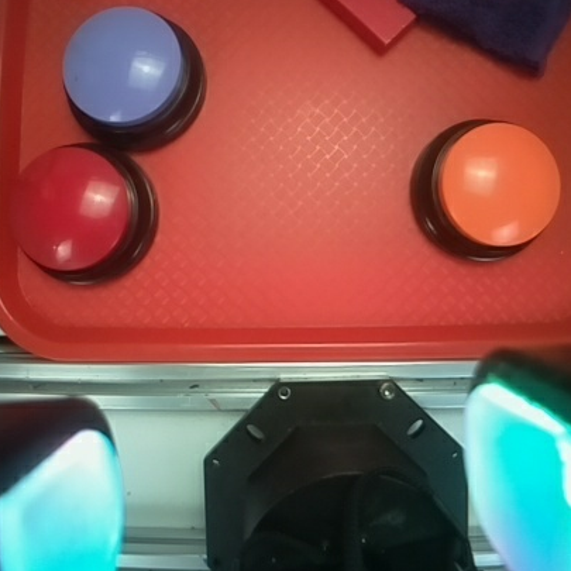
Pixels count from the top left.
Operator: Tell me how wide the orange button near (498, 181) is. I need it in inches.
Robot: approximately 2.8 in
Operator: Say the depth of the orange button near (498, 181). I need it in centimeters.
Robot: approximately 26.2 cm
